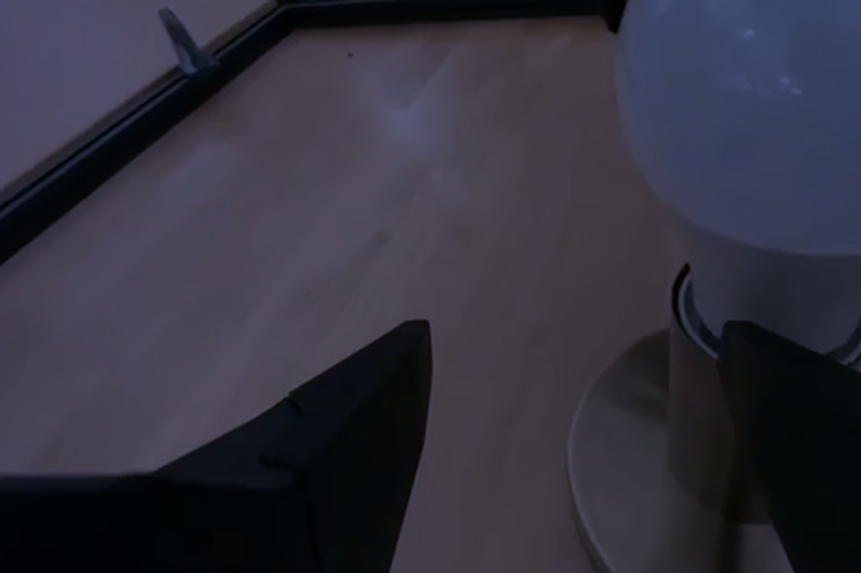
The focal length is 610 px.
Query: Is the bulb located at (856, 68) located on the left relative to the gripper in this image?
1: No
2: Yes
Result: 1
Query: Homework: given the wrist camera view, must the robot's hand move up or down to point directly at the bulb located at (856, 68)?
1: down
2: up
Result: 2
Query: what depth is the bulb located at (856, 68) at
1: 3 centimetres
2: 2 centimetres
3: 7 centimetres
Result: 3
